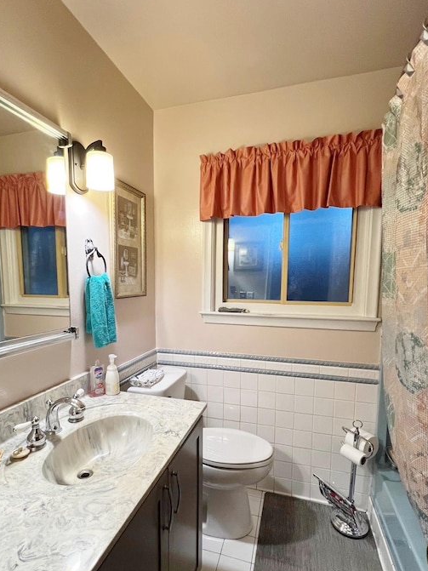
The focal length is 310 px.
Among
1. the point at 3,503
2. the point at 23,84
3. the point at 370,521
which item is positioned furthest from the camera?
the point at 370,521

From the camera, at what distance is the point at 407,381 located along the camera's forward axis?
109 centimetres

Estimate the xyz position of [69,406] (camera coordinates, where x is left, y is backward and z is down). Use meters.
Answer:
(0.60, -1.20, 0.51)

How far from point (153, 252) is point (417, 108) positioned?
151cm

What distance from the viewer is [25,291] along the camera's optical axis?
1095mm

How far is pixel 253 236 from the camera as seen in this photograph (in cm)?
208

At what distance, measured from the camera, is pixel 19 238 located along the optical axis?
1078mm

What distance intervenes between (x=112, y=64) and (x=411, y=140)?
4.74ft

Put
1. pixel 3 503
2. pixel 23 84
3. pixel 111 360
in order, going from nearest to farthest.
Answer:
pixel 3 503 → pixel 23 84 → pixel 111 360

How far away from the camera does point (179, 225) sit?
2095 mm

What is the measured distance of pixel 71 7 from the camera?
53.2 inches

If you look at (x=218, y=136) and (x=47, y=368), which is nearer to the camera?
(x=47, y=368)

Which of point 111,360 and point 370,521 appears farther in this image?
point 370,521

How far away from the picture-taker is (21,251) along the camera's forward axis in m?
1.09

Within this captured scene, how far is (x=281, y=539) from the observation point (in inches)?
60.9

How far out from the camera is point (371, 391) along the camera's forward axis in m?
1.79

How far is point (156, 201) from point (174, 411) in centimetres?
144

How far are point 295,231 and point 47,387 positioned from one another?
63.8 inches

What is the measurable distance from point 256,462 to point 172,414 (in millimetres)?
627

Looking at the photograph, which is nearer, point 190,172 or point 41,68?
point 41,68

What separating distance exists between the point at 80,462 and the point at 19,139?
3.86 feet

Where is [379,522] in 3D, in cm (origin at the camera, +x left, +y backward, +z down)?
(-85, -153, 123)

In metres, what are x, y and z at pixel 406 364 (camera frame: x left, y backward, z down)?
(-0.67, -1.11, 0.29)
